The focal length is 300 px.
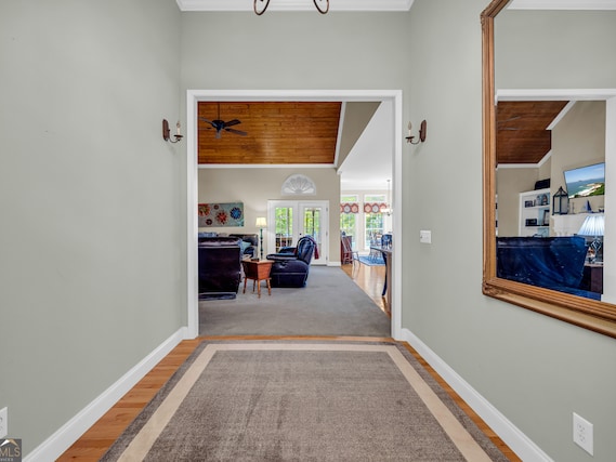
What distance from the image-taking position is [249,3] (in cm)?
276

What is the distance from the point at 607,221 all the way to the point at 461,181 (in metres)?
0.97

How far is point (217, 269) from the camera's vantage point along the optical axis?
463 cm

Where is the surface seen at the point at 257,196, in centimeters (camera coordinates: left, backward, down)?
(155, -889, -104)

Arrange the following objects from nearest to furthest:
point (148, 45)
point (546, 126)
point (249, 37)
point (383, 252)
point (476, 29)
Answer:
point (546, 126)
point (476, 29)
point (148, 45)
point (249, 37)
point (383, 252)

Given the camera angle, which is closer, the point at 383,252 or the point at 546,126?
the point at 546,126

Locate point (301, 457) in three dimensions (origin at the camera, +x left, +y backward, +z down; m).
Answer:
(0.03, -1.41, 1.08)

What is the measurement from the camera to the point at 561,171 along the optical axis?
1.23 metres

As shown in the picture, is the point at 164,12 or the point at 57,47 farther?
the point at 164,12

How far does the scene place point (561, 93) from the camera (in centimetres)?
125

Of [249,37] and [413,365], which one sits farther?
[249,37]

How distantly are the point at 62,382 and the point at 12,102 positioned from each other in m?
1.28

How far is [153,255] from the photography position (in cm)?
230

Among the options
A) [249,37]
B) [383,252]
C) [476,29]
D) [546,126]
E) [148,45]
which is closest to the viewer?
[546,126]

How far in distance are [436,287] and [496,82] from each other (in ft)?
4.67

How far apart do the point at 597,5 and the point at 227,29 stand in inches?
107

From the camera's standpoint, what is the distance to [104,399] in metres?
1.71

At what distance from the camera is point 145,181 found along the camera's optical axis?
219cm

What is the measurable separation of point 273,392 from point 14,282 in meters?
1.51

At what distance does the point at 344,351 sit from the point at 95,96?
256cm

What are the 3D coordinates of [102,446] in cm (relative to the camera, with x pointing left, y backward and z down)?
(104, -147, 109)

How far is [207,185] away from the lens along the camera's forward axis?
29.1ft

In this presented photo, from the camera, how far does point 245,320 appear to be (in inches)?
136
